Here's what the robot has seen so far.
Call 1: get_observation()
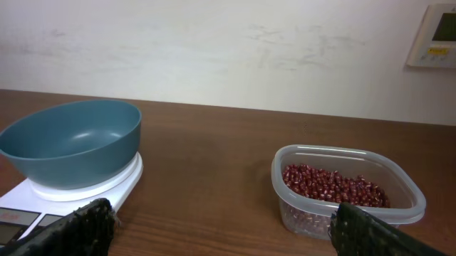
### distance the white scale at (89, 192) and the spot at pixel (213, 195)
166 mm.

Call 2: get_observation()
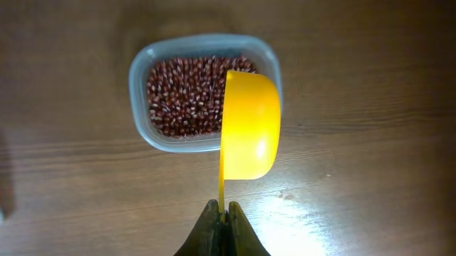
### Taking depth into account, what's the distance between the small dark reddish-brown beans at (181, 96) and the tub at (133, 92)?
54 mm.

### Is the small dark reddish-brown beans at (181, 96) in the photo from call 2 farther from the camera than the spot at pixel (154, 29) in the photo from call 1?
No.

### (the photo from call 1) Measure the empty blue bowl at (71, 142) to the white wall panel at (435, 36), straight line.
734 mm.

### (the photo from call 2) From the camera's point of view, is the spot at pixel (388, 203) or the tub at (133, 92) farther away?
The spot at pixel (388, 203).

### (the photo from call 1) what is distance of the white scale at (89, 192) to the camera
296 mm.

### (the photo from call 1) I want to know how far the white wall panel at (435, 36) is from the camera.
485 mm.

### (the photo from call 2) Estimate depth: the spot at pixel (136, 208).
319 mm.

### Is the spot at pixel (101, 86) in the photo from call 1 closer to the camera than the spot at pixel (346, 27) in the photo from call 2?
No.

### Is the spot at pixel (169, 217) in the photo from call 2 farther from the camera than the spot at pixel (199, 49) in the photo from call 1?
No.

